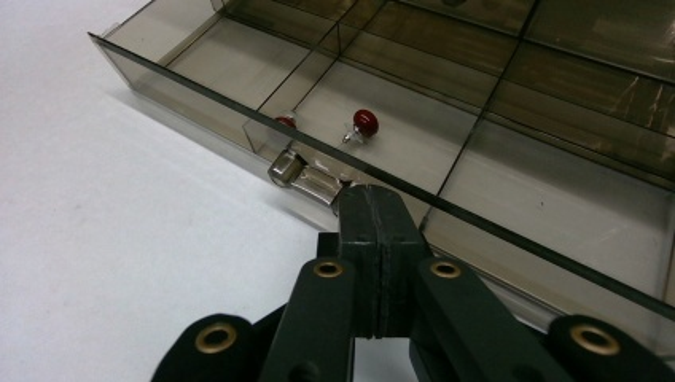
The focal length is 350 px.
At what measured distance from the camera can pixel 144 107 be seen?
0.158 m

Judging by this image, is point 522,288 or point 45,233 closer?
point 522,288

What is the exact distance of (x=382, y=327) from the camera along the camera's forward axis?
2.93 inches

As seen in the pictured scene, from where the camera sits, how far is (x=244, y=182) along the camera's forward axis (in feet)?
0.441

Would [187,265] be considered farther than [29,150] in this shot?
No

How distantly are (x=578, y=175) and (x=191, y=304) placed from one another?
0.145m

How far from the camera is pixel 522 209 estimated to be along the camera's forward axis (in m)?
0.123

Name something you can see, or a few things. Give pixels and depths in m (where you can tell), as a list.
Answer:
- small metal latch [300,174]: 0.115 m
- smoky plastic box [239,102]
- red-headed pin [363,123]: 0.134 m

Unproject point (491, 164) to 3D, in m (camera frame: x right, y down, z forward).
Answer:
(0.060, -0.010, 0.133)

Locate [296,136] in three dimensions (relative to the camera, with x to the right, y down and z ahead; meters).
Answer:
(-0.012, -0.017, 0.106)

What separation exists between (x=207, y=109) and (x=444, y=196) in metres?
0.093

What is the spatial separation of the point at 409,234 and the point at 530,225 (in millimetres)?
70

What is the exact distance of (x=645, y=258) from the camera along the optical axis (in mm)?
112

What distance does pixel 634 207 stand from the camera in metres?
0.121

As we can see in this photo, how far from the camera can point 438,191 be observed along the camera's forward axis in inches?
5.02

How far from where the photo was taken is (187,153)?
14.3cm

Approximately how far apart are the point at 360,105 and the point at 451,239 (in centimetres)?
7.6
